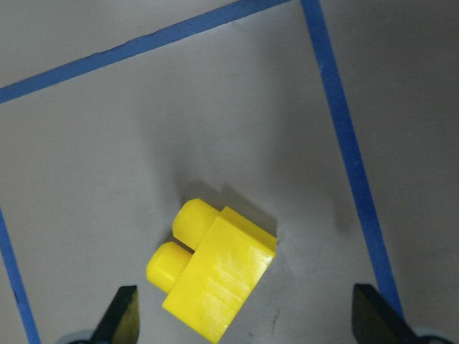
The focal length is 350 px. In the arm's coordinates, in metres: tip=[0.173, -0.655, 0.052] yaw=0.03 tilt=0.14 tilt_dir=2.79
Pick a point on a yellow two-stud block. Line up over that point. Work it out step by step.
Yellow two-stud block: at (208, 283)
Going straight down, the gripper lands at: (249, 274)
Error right in the picture ≈ -0.021 m
Error up in the picture ≈ -0.005 m
Picture right, in the arm's axes = (cos(yaw), sin(yaw)) = (cos(0.03), sin(0.03)) = (1.000, 0.030)
Picture up, in the arm's axes = (-sin(yaw), cos(yaw)) = (-0.030, 1.000)
Move = error right × picture right + error up × picture up = -0.021 × (1.000, 0.030) + (-0.005) × (-0.030, 1.000) = (-0.021, -0.006) m
Goal = tip + move = (0.173, -0.655) + (-0.021, -0.006) = (0.152, -0.661) m
Length of the move = √((-0.021)² + (-0.006)²) = 0.022 m
Lined up before moving (within 0.02 m)? 0.022 ≥ 0.02, so no
